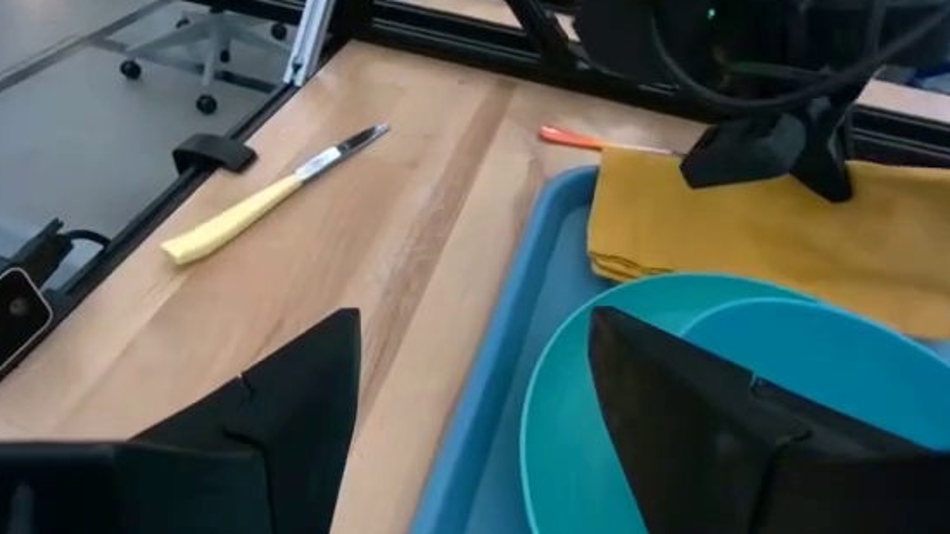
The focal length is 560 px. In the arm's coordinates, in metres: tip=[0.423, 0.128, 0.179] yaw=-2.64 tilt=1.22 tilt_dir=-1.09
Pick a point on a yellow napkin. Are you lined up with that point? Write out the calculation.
Yellow napkin: at (871, 253)
Spot straight below the gripper: below the image
Error right in the image ~ 0.291 m
Error up in the image ~ 0.195 m
Image right, in the arm's axes = (cos(yaw), sin(yaw)) = (cos(-2.64), sin(-2.64)) = (-0.877, -0.481)
Image up, in the arm's axes = (-sin(yaw), cos(yaw)) = (0.481, -0.877)
Move = error right * image right + error up * image up = 0.291 * (-0.877, -0.481) + 0.195 * (0.481, -0.877) = (-0.161, -0.311) m
Goal = tip + move = (0.423, 0.128) + (-0.161, -0.311) = (0.262, -0.183) m
Length of the move = sqrt((-0.161)**2 + (-0.311)**2) = 0.350 m
Lined up (within 0.02 m)? 0.350 >= 0.02, so no
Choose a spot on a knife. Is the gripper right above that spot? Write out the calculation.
Knife: at (187, 247)
Spot straight below the gripper: below the image
Error right in the image ~ -0.144 m
Error up in the image ~ 0.183 m
Image right, in the arm's axes = (cos(yaw), sin(yaw)) = (cos(-2.64), sin(-2.64)) = (-0.877, -0.481)
Image up, in the arm's axes = (-sin(yaw), cos(yaw)) = (0.481, -0.877)
Move = error right * image right + error up * image up = -0.144 * (-0.877, -0.481) + 0.183 * (0.481, -0.877) = (0.214, -0.091) m
Goal = tip + move = (0.423, 0.128) + (0.214, -0.091) = (0.637, 0.037) m
Length of the move = sqrt(0.214**2 + (-0.091)**2) = 0.233 m
Lined up (within 0.02 m)? 0.233 >= 0.02, so no
